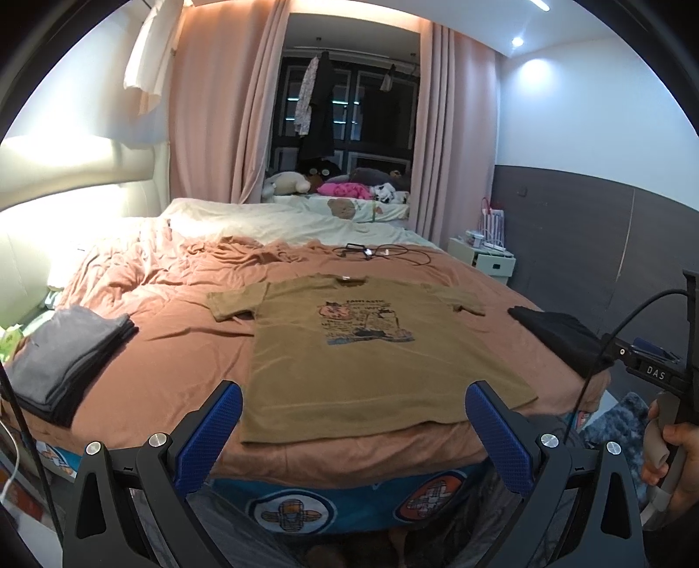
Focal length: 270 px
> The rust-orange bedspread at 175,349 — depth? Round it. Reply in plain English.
Estimated at 45 cm.
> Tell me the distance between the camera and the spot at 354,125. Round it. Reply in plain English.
Around 237 cm.
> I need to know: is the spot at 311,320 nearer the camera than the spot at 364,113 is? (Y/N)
Y
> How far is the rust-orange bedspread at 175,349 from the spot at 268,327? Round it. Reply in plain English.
It's about 21 cm.
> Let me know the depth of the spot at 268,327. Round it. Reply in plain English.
56 cm.
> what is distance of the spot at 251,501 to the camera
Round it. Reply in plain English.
I'd estimate 33 cm.
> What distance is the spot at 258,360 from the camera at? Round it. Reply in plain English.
The camera is 45 cm from the spot at 258,360.
